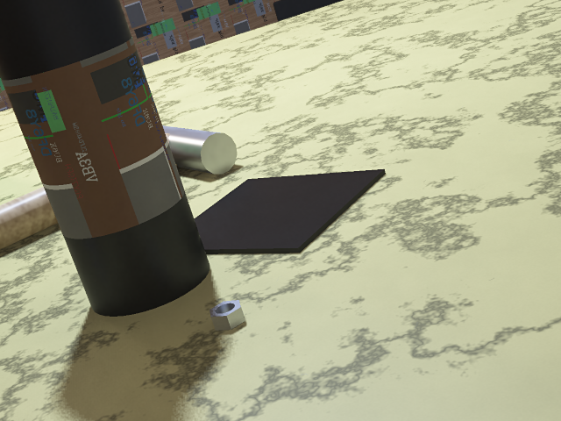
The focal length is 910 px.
range to the spot at (340, 166) (millimetres)	528
spatial distance the tile at (280, 211) to the nut at (227, 315) (millimetres)	119
farther of the spot at (450, 409) and the tile at (280, 211)	tile at (280, 211)
the nut at (227, 315)-to-spot at (193, 6) depth gap (millimetres)	2608
lens-to-spot at (204, 224) distance (millimetres)	492
the spot at (18, 127) z distance from camera (millimetres)	966
